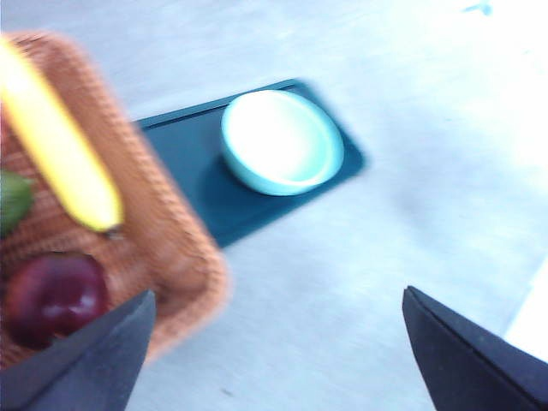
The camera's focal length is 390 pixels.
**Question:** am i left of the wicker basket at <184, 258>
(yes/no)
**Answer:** No

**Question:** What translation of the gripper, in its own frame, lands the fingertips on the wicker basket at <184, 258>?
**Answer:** Left: 7.7 cm, down: 7.5 cm and forward: 16.8 cm

